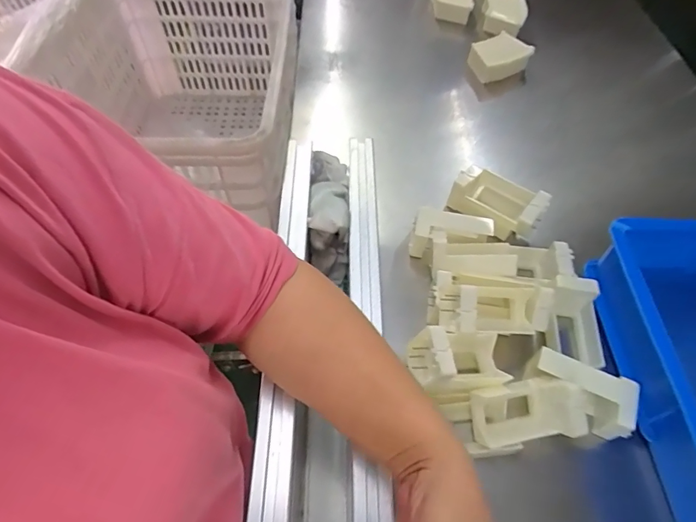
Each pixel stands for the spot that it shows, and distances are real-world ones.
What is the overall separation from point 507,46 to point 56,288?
2.891ft

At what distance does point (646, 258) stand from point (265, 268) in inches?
19.34

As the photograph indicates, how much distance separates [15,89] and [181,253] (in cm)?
9.8

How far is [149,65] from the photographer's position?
3.119 feet

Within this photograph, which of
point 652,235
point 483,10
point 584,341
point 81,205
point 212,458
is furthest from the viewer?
point 483,10

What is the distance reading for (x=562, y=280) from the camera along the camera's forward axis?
0.505 m

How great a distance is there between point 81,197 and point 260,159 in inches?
13.95

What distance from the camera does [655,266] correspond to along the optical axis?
1.805 ft

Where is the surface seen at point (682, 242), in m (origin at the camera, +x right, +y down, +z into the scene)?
(0.399, -0.023, 0.510)

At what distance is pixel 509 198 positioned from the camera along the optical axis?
0.584m

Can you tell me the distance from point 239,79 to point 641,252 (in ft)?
2.892

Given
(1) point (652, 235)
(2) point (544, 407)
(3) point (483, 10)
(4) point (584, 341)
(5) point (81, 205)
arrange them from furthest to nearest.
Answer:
1. (3) point (483, 10)
2. (4) point (584, 341)
3. (1) point (652, 235)
4. (2) point (544, 407)
5. (5) point (81, 205)

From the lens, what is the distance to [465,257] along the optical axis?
51.1 cm

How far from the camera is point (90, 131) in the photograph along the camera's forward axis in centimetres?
20.0

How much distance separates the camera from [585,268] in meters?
0.569

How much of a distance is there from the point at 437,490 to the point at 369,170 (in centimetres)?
34.6

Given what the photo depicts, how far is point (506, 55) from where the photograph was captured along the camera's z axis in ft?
2.642

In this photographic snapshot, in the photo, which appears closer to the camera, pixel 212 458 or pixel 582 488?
pixel 212 458

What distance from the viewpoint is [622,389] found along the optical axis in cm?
43.3

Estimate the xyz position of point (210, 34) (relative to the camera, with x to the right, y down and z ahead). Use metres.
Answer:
(-0.295, -0.487, 0.917)

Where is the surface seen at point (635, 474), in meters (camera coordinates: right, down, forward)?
(0.313, 0.232, 0.464)

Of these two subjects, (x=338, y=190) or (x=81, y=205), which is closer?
(x=81, y=205)

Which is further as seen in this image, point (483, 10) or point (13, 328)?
point (483, 10)
